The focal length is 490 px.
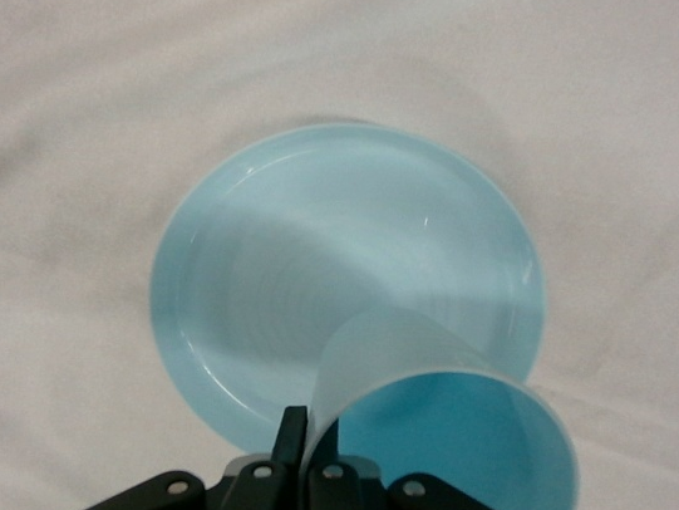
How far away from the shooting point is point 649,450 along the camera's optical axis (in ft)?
0.880

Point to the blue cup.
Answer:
(444, 435)

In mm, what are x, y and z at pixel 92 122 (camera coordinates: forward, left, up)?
(218, 110, 59)

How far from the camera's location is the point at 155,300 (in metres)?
0.242

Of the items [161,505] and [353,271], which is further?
[353,271]

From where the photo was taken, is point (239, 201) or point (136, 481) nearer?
point (239, 201)

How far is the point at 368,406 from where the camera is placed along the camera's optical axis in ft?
0.701

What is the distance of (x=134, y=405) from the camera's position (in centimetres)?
26.9

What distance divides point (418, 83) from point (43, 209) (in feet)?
0.603

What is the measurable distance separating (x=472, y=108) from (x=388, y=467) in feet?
0.502

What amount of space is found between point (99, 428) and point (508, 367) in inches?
9.07

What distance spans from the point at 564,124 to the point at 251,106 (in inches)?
5.33

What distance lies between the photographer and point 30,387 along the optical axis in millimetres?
268

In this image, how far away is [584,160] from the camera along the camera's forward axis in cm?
21.5

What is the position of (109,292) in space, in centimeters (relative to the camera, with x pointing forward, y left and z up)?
(24.6, 11.7, -1.9)

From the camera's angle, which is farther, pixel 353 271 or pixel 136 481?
pixel 136 481

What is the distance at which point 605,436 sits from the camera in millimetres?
266

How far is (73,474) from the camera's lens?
11.36 inches
